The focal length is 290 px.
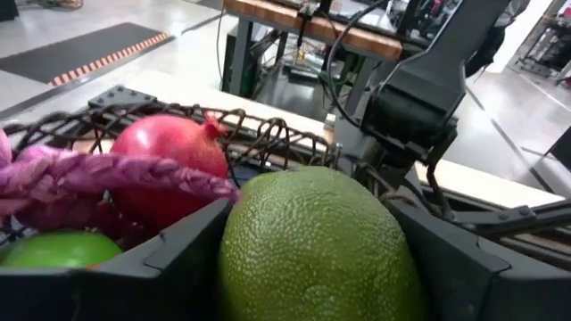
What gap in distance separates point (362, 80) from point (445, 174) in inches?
40.86

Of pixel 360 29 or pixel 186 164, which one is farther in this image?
pixel 360 29

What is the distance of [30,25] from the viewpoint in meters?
2.44

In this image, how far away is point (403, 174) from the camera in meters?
0.32

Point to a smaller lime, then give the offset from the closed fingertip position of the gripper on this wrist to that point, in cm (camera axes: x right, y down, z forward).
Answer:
(53, 250), offset (-13.2, 2.7, 4.0)

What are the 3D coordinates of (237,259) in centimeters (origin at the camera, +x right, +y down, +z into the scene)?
(-1.3, 2.5, 7.6)

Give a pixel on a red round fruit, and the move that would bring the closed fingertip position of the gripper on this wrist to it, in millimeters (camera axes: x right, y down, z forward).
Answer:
(169, 146), offset (-81, -29, 66)

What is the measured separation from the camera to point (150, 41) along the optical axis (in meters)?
2.74

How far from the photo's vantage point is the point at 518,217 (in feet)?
1.03

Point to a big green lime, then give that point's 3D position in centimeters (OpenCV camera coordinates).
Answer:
(311, 250), at (0.6, 2.2, 7.2)

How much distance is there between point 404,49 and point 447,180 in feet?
3.31

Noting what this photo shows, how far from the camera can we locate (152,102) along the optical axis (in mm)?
394

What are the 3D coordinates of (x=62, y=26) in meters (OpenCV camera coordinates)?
(-2.026, -1.230, 2.569)

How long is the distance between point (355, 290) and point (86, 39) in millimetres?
3179

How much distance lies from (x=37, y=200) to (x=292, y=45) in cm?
260.2

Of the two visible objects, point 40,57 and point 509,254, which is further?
point 40,57

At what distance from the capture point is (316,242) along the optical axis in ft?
0.24

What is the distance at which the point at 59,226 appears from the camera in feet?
0.52

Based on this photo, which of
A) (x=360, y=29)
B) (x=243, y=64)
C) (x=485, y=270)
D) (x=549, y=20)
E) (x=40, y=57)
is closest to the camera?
(x=485, y=270)

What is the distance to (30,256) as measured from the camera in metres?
0.14
